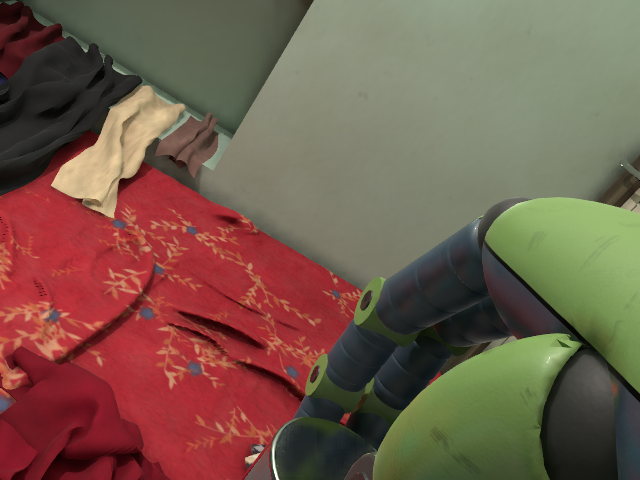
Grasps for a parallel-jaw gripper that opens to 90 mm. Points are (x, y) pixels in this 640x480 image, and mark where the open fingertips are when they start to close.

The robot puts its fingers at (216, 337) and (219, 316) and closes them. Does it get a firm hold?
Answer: Yes

